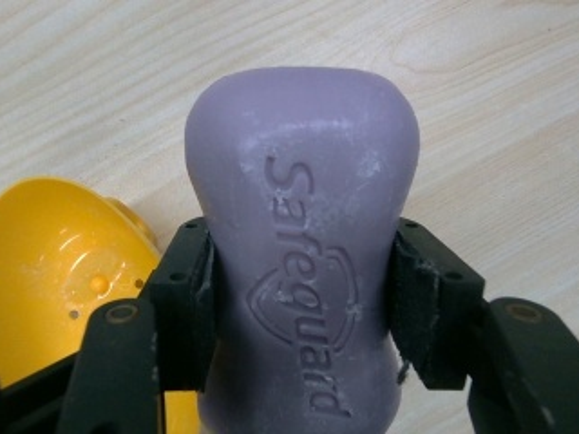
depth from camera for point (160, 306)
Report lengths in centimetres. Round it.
7 centimetres
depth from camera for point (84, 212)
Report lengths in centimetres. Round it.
15 centimetres
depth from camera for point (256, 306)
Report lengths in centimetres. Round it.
7 centimetres
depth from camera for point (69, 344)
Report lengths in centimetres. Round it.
16 centimetres
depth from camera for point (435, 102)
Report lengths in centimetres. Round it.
21 centimetres
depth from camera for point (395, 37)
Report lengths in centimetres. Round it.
21 centimetres
